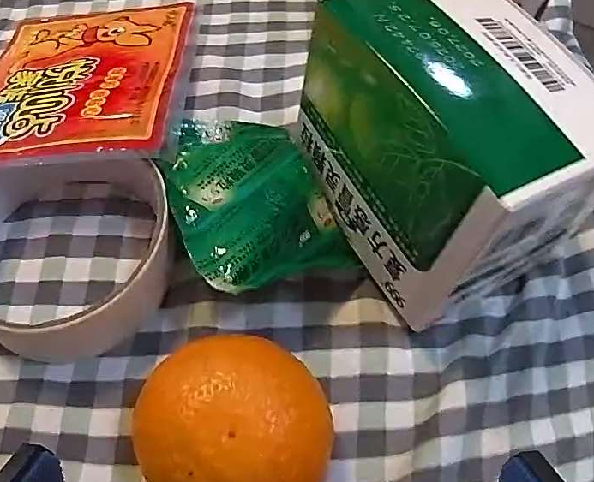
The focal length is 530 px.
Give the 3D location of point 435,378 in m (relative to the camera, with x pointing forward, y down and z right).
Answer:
(0.199, 0.053, 0.055)

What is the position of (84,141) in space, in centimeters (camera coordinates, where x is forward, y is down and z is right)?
(18.7, -3.9, -8.0)

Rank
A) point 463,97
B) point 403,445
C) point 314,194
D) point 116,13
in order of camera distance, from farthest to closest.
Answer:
point 116,13 > point 314,194 > point 403,445 > point 463,97

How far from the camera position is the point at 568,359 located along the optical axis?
0.677 ft

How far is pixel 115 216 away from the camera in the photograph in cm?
22.5

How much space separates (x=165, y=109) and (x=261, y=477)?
0.14 m

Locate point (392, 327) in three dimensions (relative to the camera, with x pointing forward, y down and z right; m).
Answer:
(0.209, 0.034, 0.038)

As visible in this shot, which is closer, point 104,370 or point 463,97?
point 463,97

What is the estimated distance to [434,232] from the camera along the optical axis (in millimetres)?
155

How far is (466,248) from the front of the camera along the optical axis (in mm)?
144

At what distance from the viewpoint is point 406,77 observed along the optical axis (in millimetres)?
137

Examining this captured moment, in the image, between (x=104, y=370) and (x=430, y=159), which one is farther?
(x=104, y=370)

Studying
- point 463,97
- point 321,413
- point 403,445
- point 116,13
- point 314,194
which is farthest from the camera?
point 116,13

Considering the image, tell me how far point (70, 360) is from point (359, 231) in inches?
4.81

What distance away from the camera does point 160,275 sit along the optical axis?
0.639 ft

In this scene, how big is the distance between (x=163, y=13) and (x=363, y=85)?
0.523ft

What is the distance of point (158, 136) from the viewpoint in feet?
0.62

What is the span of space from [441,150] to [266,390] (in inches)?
3.44

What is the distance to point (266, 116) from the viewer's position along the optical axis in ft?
0.86

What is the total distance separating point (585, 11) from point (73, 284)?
5.100 feet

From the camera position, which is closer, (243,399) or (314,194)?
(243,399)

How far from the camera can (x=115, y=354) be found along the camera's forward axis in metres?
0.19

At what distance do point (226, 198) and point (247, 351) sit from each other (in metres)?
0.06
